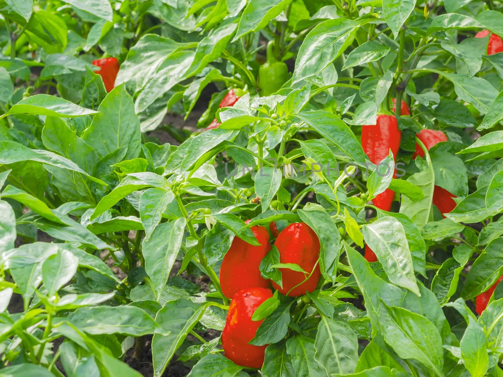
Of the unripe green pepper @ (x=272, y=73) and the green leaf @ (x=115, y=320), the shallower in depth is the green leaf.
The width across the unripe green pepper @ (x=272, y=73) works out to 0.05 m.
The depth of the ripening red fruit @ (x=244, y=328) is 1.30 m.
Tip to tip, the ripening red fruit @ (x=244, y=328) measures about 0.10 m.
